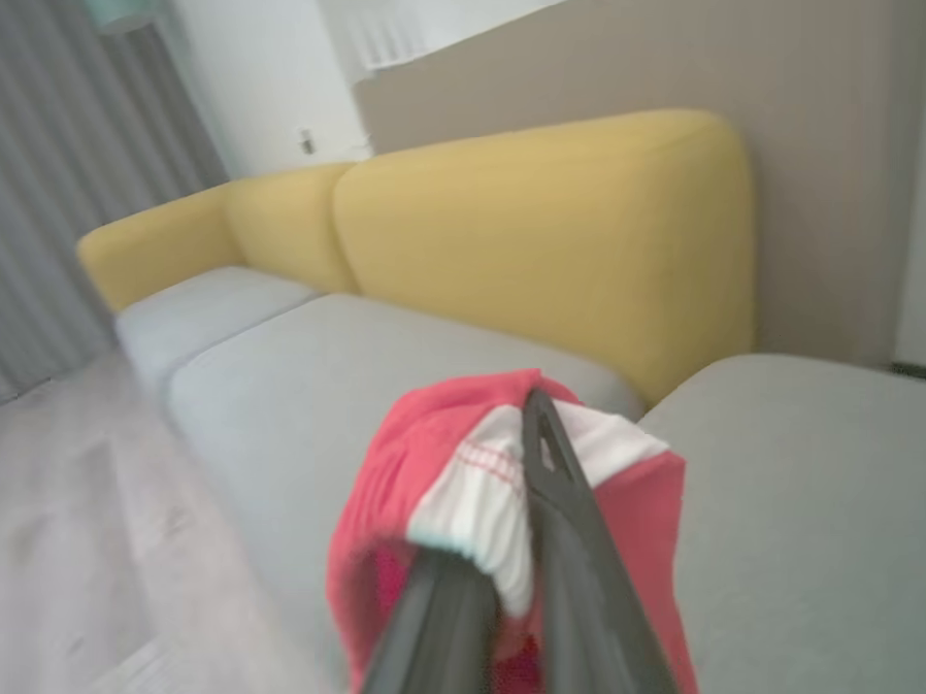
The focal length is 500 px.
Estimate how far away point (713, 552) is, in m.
0.447
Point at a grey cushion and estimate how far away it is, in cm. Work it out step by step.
Position in the image: (175, 321)
Edges: (131, 361), (264, 274)
Apparent size = √((264 − 131)² + (361 − 274)²) = 159 px
Actual size ≈ 53.8 cm
Distance from the camera = focal length × actual size ÷ apparent size = 500 × 53.8 ÷ 159 = 169.2 cm
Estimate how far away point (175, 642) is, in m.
0.985
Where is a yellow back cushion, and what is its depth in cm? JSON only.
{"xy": [560, 236], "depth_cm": 84.8}
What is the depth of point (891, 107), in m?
0.717
